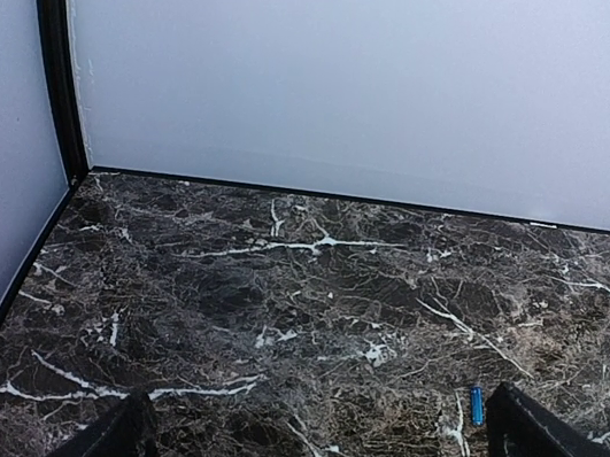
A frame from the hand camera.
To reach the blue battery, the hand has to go right.
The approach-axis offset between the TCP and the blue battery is 180 mm.
